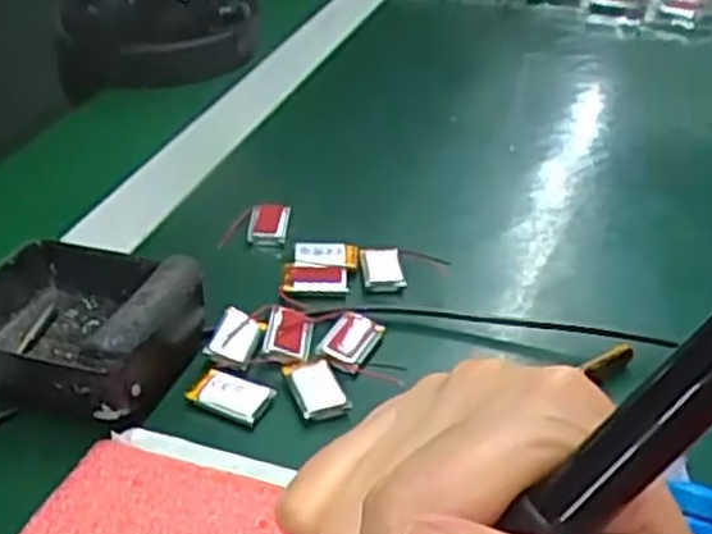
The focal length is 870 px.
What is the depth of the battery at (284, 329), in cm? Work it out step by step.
Endpoints: (292, 308), (284, 358)
Physical size: about 2.2 cm
Size in pixels = sqrt((292 - 284)^2 + (358 - 308)^2) = 51 px
Distance = focal length * physical size / size in pixels = 870 * 2.2 / 51 = 37.5 cm
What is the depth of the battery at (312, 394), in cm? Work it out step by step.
Endpoints: (305, 363), (329, 419)
Physical size: about 2.5 cm
Size in pixels = sqrt((329 - 305)^2 + (419 - 363)^2) = 61 px
Distance = focal length * physical size / size in pixels = 870 * 2.5 / 61 = 35.7 cm
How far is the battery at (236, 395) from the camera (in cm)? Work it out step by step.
Endpoints: (197, 383), (265, 411)
Physical size: about 3.0 cm
Size in pixels = sqrt((265 - 197)^2 + (411 - 383)^2) = 74 px
Distance = focal length * physical size / size in pixels = 870 * 3.0 / 74 = 35.3 cm
